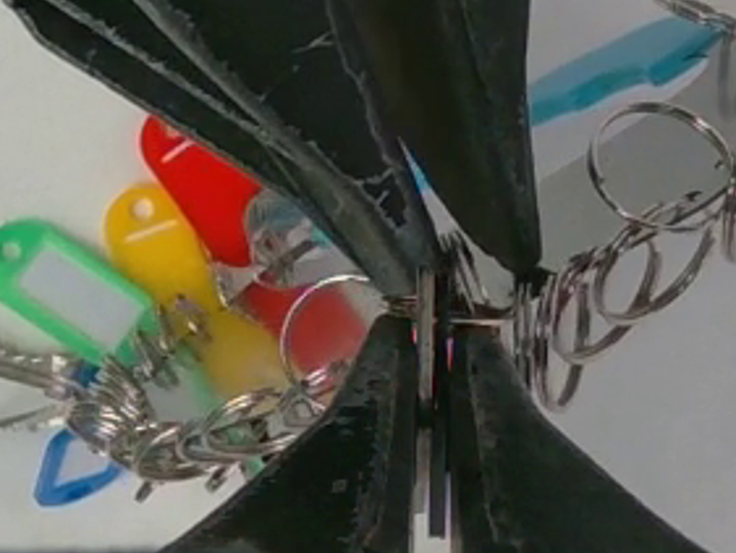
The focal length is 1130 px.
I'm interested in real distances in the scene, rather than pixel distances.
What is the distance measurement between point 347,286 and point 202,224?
4.2 centimetres

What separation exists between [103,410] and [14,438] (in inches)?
0.89

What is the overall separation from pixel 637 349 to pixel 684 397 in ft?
0.076

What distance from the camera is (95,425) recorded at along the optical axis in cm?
29.5

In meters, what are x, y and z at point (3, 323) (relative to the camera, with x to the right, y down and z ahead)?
(-0.090, 0.011, 0.289)

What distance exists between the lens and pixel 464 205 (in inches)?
6.22

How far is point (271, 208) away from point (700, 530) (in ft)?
0.561

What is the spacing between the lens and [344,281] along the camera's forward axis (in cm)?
30.6

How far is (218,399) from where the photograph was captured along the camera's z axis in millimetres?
300

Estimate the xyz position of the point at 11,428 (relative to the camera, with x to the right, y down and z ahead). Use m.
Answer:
(-0.089, 0.038, 0.292)

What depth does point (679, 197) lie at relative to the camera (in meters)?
0.165

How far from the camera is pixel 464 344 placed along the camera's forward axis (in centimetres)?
13.0

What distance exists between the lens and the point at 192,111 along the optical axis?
167 mm

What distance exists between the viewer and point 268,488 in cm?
9.2

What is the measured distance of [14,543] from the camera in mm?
295

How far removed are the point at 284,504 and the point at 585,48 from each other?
265 millimetres

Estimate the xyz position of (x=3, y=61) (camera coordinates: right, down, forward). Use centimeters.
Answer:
(-9.0, -5.4, 28.4)

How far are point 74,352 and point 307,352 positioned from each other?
0.060 metres
